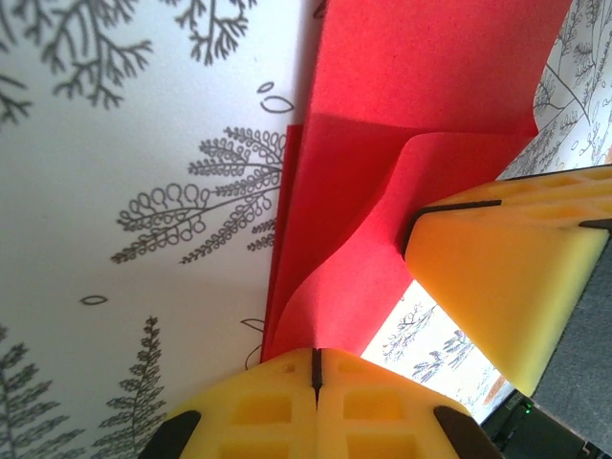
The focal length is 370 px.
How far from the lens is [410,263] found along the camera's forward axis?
0.095 meters

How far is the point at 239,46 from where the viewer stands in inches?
2.00

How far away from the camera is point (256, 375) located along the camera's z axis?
0.076 meters

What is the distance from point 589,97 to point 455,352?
127 millimetres

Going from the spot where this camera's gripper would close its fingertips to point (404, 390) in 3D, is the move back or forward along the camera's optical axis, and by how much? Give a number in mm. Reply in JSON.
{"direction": "back", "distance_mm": 25}

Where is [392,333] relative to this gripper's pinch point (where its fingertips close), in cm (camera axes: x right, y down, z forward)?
(2.6, 0.0, 2.9)

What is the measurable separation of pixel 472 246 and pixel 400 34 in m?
0.045

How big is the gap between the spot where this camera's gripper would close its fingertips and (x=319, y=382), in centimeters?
2.1

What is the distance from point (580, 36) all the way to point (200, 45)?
0.442 feet

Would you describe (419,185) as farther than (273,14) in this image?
Yes

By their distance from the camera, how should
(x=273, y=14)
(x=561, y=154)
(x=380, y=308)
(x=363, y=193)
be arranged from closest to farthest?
(x=273, y=14), (x=363, y=193), (x=380, y=308), (x=561, y=154)

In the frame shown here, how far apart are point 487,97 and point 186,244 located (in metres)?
0.085

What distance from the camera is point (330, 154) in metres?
0.069

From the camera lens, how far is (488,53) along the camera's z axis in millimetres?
89

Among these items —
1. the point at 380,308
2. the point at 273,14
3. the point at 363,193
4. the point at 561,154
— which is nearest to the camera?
the point at 273,14

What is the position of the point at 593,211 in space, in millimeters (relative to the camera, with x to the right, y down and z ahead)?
(55, -4, 71)

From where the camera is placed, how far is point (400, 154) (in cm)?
8.0

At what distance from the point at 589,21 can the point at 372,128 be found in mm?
106

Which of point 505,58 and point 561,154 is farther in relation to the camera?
point 561,154

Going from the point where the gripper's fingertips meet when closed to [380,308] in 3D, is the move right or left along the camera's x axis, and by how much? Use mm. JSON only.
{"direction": "right", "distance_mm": 18}

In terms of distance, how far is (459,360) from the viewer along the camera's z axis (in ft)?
0.636

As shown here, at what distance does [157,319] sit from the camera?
6.1 cm

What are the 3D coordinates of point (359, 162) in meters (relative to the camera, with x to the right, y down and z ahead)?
(0.010, -0.014, 0.075)

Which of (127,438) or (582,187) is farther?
(582,187)

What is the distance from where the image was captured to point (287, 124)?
61 mm

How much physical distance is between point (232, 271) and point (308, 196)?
1.9 centimetres

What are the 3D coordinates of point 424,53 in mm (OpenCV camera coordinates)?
(23, -35, 74)
